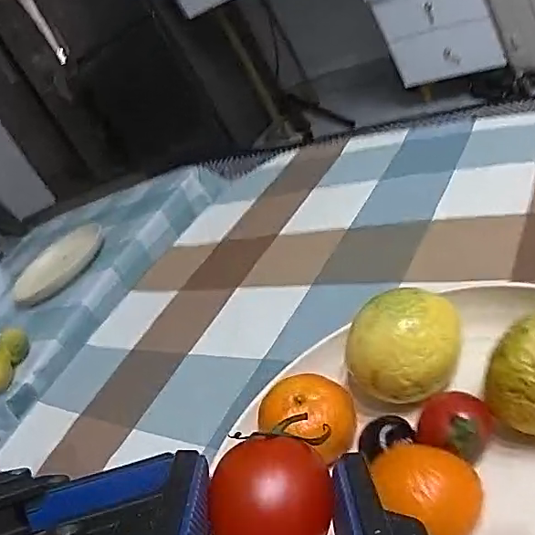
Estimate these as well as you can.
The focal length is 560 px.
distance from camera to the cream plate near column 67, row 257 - 92 centimeters
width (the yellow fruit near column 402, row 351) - 5 centimeters
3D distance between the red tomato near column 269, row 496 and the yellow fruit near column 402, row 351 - 12 centimeters
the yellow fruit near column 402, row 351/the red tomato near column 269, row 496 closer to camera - The red tomato
